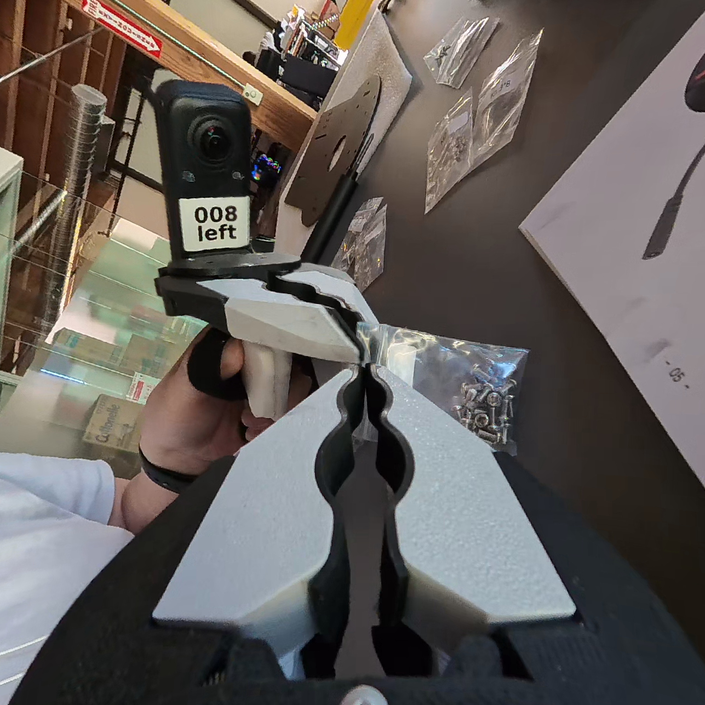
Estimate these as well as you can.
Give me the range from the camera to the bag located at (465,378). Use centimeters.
I'd estimate 14.8cm.

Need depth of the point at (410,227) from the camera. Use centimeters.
That's 28.2cm.

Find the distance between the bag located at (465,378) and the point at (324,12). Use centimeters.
650.0cm

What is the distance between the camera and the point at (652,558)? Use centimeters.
The depth is 9.2cm.

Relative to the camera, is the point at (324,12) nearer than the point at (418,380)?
No.

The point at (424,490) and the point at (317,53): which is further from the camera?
Looks like the point at (317,53).

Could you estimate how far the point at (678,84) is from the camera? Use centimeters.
I'd estimate 14.4cm.

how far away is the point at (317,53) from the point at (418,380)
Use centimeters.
Just about 603.3cm.

